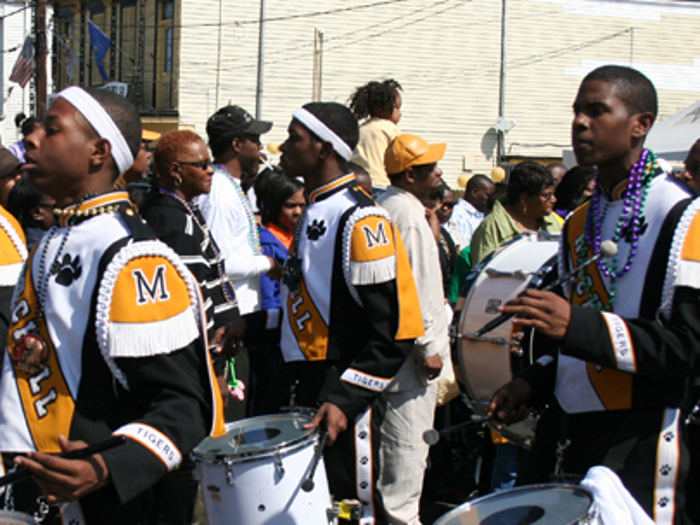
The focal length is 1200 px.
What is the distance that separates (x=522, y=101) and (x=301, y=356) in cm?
3514

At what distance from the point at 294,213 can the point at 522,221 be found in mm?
1587

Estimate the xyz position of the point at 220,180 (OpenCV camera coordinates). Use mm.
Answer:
(-788, -499, 7257)

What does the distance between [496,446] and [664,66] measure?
35118 mm

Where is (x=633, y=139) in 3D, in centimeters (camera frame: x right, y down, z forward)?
(89, -39, 390)

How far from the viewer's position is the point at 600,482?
3396 millimetres

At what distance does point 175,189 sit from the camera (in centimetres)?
662

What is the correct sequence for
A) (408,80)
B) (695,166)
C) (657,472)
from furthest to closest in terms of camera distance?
(408,80) > (695,166) > (657,472)

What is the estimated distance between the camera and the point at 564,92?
130ft

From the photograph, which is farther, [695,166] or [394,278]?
[695,166]

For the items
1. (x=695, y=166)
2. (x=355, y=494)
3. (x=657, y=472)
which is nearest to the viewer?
(x=657, y=472)

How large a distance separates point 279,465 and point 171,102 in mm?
32012

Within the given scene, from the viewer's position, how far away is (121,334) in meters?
3.03

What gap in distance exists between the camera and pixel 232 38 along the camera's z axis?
35488 mm

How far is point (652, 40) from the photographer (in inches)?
1610

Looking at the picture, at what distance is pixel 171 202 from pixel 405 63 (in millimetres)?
32006

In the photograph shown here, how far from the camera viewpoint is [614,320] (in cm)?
358

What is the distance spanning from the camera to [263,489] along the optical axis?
14.3 feet

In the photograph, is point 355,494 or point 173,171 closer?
point 355,494

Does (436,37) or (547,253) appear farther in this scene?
(436,37)

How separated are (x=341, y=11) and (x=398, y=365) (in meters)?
32.9

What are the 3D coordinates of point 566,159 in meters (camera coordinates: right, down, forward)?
(3.18, -1.51, 18.23)

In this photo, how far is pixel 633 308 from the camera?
3.74 metres
